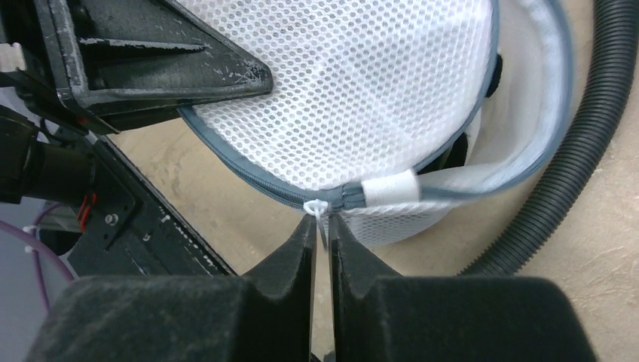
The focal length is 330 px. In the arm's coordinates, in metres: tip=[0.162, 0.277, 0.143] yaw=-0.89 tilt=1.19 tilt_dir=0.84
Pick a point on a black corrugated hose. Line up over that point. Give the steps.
Black corrugated hose: pixel (506, 256)
Where the gripper would land: (385, 243)
Gap right in the image ≈ 0.085 m
Gap up in the image ≈ -0.013 m
Image right, in the arm's axes = (cos(yaw), sin(yaw)) = (cos(-0.89), sin(-0.89)) = (0.629, -0.777)
Image up, in the arm's axes = (-sin(yaw), cos(yaw)) = (0.777, 0.629)
Move = gap right × image right + gap up × image up = 0.085 × (0.629, -0.777) + (-0.013) × (0.777, 0.629) = (0.043, -0.074) m
New position = tip + move = (0.162, 0.277) + (0.043, -0.074) = (0.205, 0.203) m
Distance to move = √(0.043² + (-0.074)²) = 0.086 m
Lined up already (within 0.02 m)? 0.086 ≥ 0.02, so no
